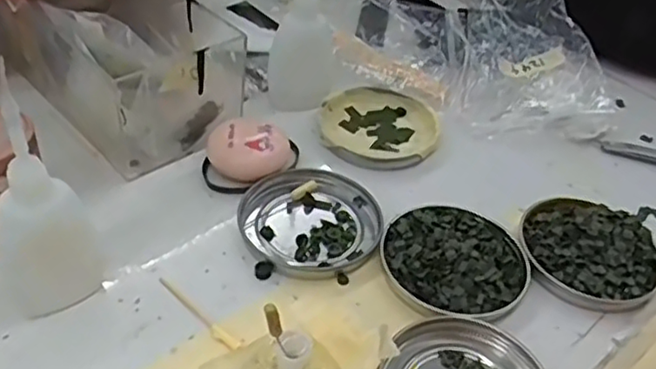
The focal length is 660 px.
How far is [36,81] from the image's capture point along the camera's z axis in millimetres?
452

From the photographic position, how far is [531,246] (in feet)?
1.220

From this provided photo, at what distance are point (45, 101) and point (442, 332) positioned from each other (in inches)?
11.72

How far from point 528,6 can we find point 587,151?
0.137 m

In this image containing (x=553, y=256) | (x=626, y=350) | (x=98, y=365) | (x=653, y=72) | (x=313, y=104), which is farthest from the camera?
(x=653, y=72)

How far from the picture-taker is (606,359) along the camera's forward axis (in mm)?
329

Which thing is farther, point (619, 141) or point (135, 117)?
point (619, 141)

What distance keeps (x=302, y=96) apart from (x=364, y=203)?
98 mm

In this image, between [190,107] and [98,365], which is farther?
[190,107]

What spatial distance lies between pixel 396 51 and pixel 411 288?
0.224m

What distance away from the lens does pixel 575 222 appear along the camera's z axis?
1.269 ft

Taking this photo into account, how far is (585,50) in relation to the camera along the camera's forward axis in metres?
0.481

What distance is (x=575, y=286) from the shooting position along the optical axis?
0.353m

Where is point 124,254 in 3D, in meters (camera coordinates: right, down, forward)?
(-0.107, 0.037, 0.351)

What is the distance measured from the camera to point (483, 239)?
36.8cm

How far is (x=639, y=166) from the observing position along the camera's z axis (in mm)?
453

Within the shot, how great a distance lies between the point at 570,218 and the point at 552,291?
0.180 feet

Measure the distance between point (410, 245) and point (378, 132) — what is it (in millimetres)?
116

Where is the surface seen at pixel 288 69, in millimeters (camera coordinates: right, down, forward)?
(-26, -77, 442)

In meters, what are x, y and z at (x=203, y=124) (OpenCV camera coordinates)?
(-0.077, -0.037, 0.412)

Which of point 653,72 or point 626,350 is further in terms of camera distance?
point 653,72

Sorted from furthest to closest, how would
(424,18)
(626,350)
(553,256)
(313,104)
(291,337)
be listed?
(424,18), (313,104), (553,256), (626,350), (291,337)

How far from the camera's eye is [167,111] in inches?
15.67
